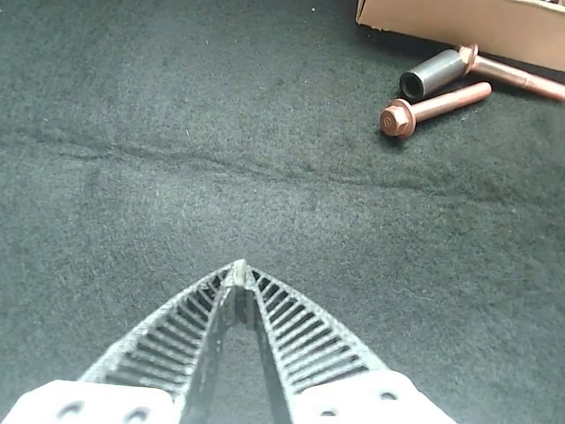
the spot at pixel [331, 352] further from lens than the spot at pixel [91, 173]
no
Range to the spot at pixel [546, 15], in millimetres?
219
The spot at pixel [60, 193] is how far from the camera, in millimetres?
179
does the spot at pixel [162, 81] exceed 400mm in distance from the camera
no
